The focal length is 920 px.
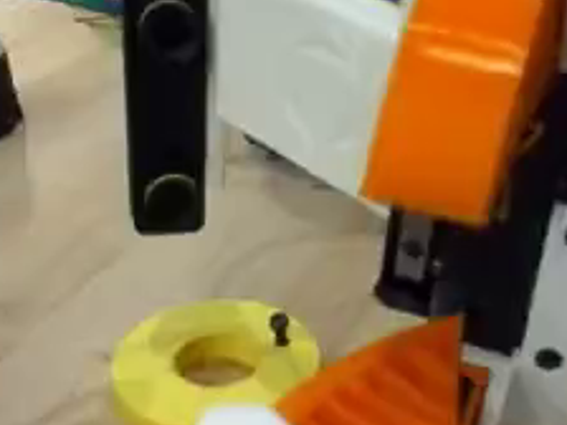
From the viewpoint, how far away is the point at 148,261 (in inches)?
20.01

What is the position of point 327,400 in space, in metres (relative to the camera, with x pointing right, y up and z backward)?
(0.007, -0.031, -0.151)

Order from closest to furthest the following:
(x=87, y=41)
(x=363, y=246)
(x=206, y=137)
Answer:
1. (x=206, y=137)
2. (x=363, y=246)
3. (x=87, y=41)

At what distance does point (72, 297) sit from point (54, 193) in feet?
0.35

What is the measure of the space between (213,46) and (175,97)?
25 mm

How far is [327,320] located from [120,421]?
0.11 metres

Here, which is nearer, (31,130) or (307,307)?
(307,307)

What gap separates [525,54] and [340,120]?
0.14 m

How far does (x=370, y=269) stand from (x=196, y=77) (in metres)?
0.20

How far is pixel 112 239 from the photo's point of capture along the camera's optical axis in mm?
529

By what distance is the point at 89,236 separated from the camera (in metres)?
0.53

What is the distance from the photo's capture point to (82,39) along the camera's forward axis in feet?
2.56

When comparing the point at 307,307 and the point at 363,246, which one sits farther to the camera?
the point at 363,246

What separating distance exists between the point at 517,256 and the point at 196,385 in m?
0.20

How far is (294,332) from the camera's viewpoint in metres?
0.43

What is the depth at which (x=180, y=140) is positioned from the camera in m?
0.35

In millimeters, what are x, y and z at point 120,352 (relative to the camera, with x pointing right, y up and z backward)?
(-70, -62, -418)

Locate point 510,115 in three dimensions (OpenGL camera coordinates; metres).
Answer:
(0.035, 0.015, -0.140)

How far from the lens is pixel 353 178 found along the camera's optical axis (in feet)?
0.93

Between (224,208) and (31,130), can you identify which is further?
(31,130)

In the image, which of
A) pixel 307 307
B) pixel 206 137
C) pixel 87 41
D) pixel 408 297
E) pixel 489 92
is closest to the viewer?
pixel 489 92

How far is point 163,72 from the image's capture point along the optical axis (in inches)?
13.05

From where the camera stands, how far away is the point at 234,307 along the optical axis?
0.44 meters
